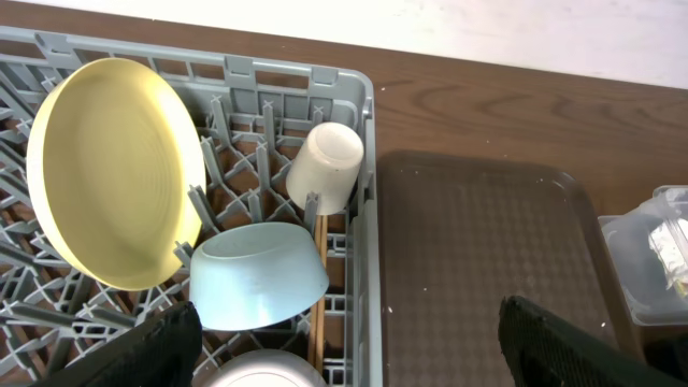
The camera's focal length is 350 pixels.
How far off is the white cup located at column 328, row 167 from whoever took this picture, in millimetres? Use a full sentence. The white cup located at column 328, row 167 lies at roughly 329 millimetres from the camera.
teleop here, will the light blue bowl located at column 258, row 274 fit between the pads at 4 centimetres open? no
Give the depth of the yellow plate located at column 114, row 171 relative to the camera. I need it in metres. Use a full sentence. The yellow plate located at column 114, row 171 appears at a camera distance of 0.280 metres.
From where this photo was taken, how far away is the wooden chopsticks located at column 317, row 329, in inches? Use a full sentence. Relative to the camera, the wooden chopsticks located at column 317, row 329 sits at a depth of 13.2 inches.
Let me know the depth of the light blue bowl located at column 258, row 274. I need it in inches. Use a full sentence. The light blue bowl located at column 258, row 274 is at a depth of 9.9 inches.
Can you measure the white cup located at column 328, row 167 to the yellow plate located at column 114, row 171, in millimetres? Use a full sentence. distance from the white cup located at column 328, row 167 to the yellow plate located at column 114, row 171 is roughly 178 millimetres
